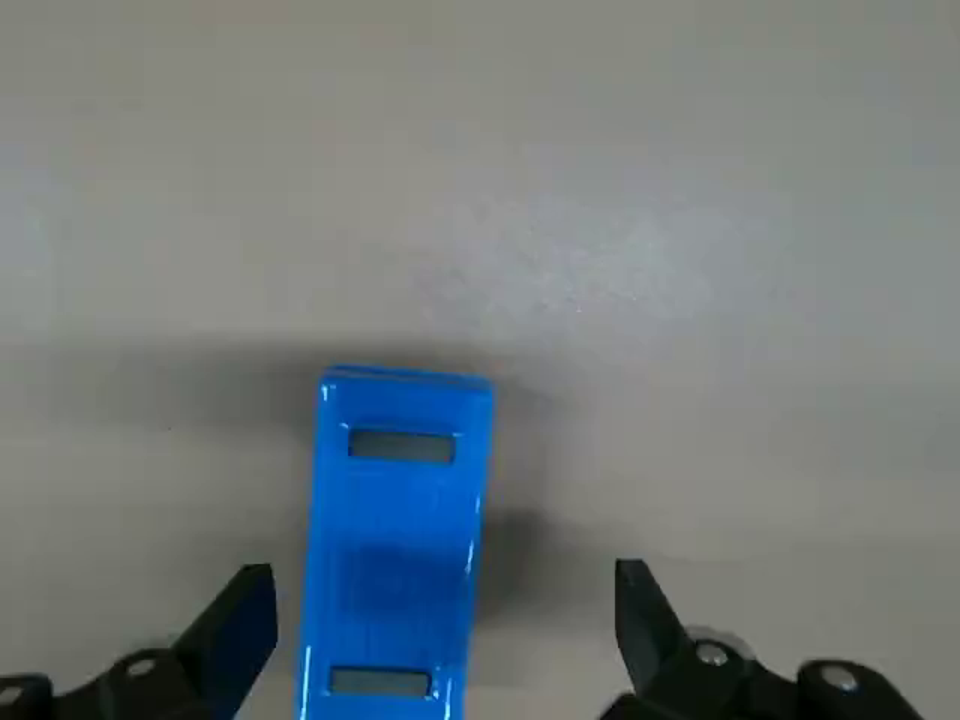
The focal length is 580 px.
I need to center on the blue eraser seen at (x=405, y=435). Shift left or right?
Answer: left
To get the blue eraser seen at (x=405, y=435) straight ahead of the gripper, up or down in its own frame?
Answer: up
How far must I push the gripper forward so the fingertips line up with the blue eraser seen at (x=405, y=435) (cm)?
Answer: about 1.7 cm
